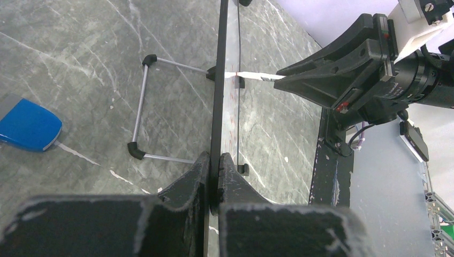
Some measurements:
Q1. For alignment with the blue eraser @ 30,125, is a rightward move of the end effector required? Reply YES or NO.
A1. NO

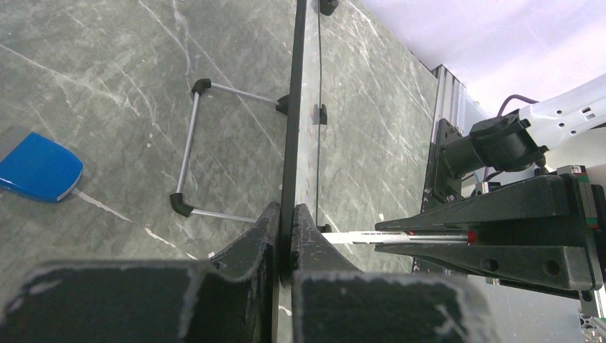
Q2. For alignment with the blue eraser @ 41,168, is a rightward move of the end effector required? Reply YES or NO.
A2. NO

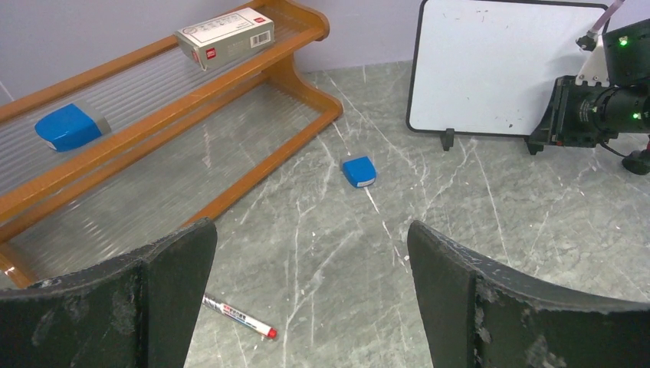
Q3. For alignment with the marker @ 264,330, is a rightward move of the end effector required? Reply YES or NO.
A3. NO

